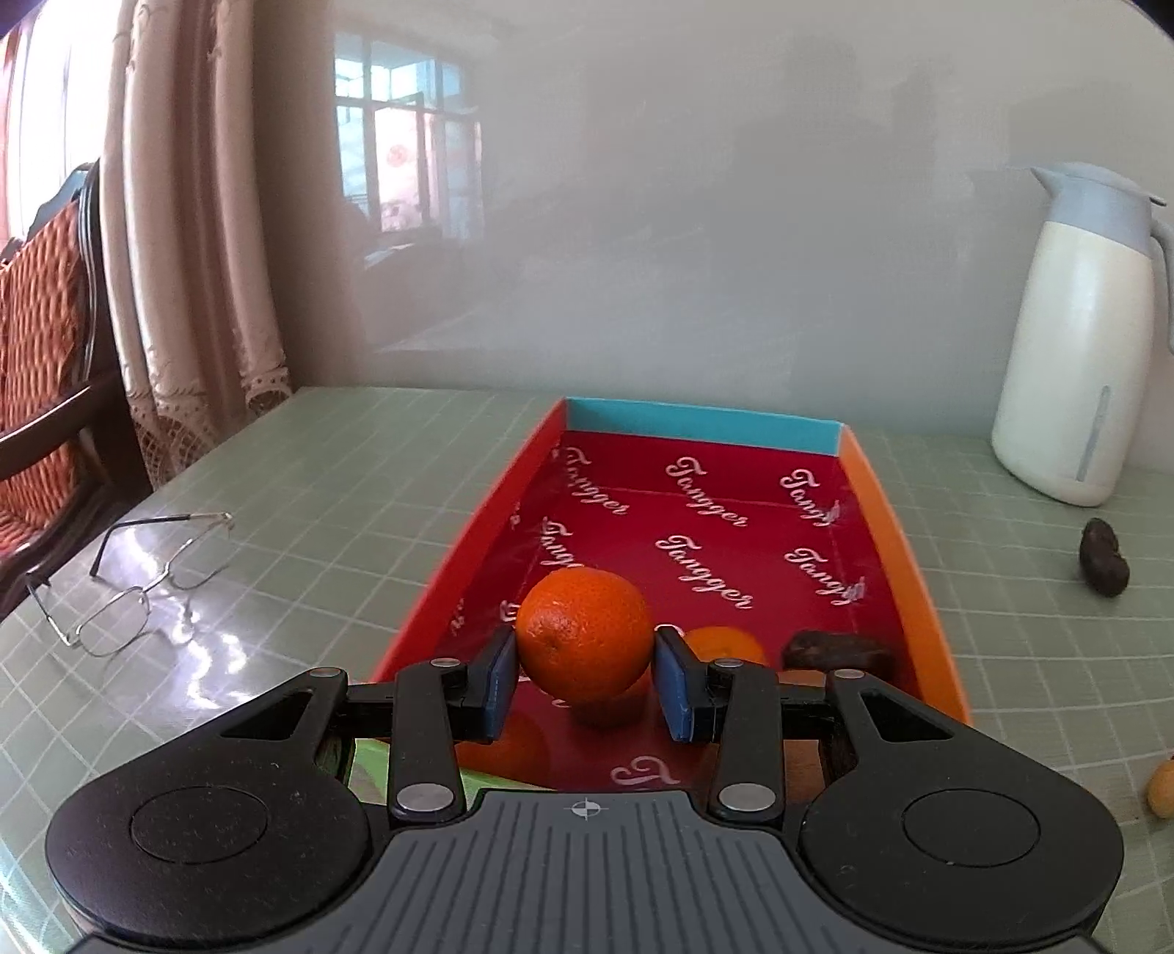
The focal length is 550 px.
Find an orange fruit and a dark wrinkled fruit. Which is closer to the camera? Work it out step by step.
Orange fruit: at (585, 624), depth ≈ 12.7 cm
Dark wrinkled fruit: at (821, 650), depth ≈ 18.0 cm
Depths: 12.7 < 18.0
Closer: orange fruit
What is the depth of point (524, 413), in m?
0.45
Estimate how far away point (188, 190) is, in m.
0.40
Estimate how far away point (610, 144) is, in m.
0.40
